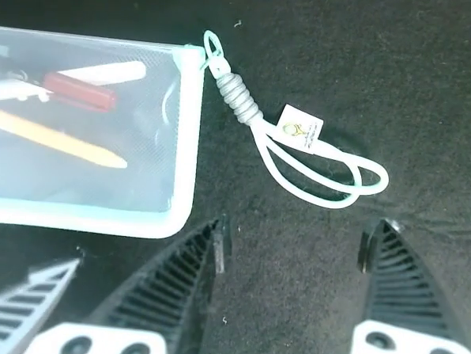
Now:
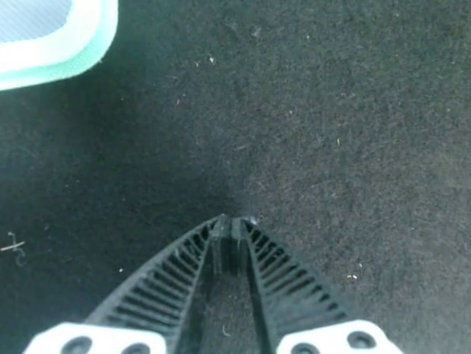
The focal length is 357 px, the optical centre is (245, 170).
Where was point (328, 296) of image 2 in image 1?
on the gripper
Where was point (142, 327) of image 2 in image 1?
on the gripper
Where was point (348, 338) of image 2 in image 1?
on the gripper
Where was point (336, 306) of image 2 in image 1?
on the gripper
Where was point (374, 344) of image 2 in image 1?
on the gripper
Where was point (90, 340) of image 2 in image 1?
on the gripper
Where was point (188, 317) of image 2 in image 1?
on the gripper
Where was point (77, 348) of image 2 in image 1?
on the gripper
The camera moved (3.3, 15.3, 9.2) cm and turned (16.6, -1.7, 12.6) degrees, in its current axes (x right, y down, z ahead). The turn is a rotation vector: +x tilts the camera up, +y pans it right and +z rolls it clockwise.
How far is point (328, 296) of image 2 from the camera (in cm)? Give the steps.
In image 1: it moves with the camera, so can't triangulate
Estimated depth ≈ 9.2 cm
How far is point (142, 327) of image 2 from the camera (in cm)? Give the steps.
In image 1: it moves with the camera, so can't triangulate
Estimated depth ≈ 8.4 cm
